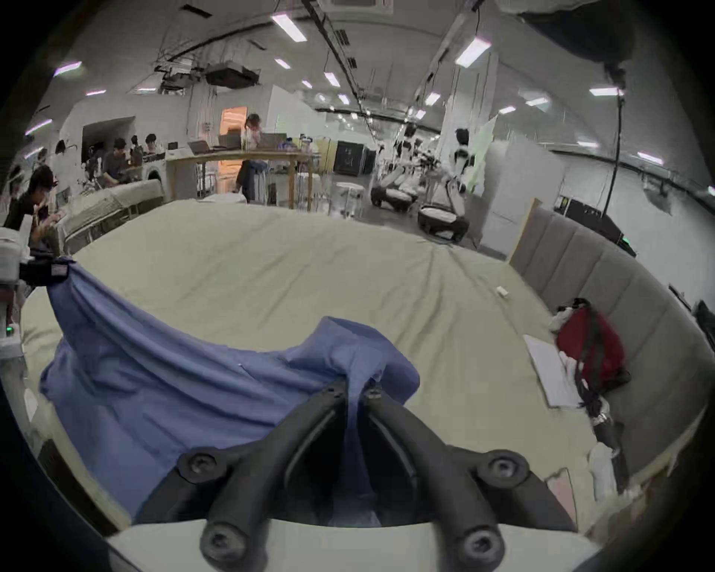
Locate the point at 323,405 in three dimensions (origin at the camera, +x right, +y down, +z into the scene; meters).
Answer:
(-0.014, 0.048, 0.076)

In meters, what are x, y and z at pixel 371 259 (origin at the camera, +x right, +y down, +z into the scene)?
(0.043, -0.081, 0.631)

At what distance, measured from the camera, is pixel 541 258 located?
67.0 centimetres

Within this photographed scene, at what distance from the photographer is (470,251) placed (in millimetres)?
915

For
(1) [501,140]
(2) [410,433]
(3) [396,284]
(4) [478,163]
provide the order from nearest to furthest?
(2) [410,433], (3) [396,284], (1) [501,140], (4) [478,163]

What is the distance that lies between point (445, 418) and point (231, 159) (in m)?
2.188

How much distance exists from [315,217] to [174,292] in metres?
0.663

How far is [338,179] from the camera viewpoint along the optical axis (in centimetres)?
596.3

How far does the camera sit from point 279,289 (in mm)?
437

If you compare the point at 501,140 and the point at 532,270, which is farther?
the point at 501,140

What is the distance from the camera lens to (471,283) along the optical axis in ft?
2.061

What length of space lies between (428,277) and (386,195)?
301.8 cm

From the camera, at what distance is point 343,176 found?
6.596m

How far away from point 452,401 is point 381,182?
3.612m

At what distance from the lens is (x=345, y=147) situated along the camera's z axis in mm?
6248

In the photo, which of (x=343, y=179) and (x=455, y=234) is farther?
(x=343, y=179)

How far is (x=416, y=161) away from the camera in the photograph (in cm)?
289.2

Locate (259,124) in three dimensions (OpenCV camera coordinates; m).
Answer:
(-1.241, -2.043, 1.981)

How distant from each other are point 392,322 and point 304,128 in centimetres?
814.3

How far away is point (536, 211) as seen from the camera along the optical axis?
71.8 centimetres

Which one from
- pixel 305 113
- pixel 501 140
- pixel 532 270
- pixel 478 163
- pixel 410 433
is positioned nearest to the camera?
pixel 410 433

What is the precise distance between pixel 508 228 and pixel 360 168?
5.724 m
